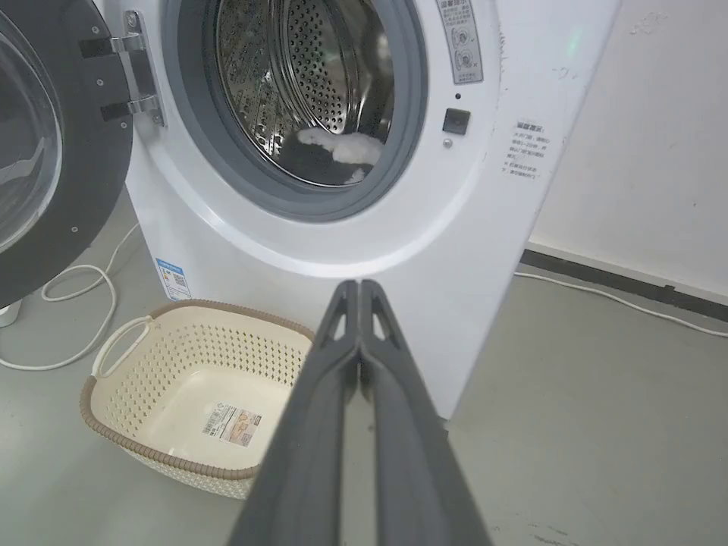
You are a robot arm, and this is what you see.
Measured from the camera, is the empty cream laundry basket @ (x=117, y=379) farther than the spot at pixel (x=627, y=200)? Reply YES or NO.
NO
